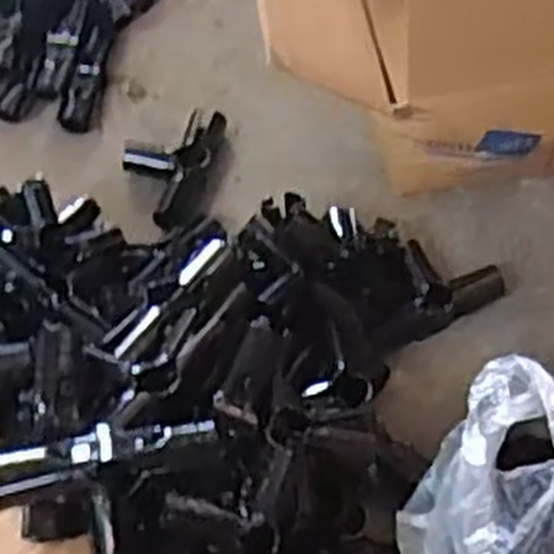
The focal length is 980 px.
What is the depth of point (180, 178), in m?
0.946
